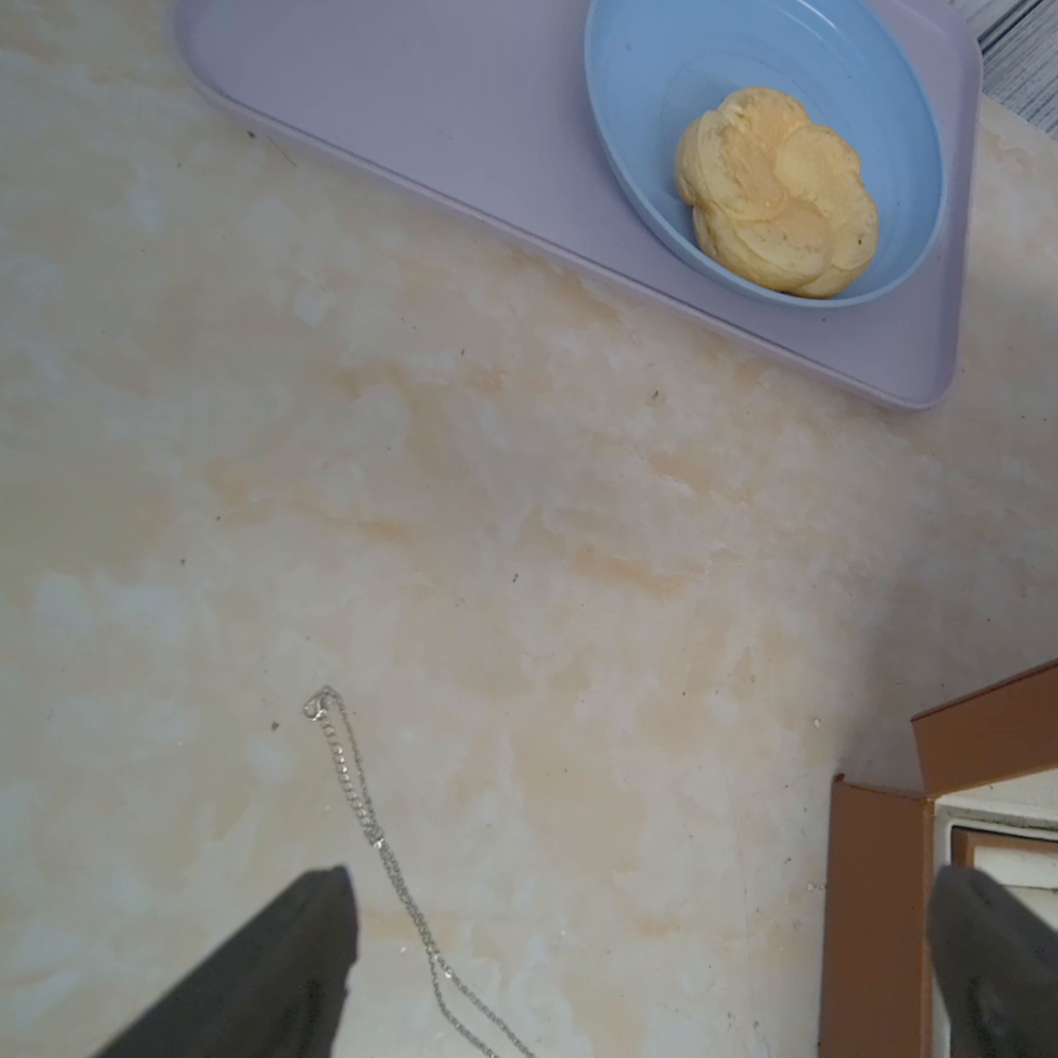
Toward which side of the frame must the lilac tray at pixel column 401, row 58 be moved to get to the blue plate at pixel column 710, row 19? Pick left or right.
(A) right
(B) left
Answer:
(A)
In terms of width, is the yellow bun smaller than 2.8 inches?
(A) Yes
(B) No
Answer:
(B)
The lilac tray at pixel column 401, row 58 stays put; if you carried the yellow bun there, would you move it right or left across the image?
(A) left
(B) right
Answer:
(A)
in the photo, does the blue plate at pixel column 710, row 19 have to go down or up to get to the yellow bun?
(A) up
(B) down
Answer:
(B)
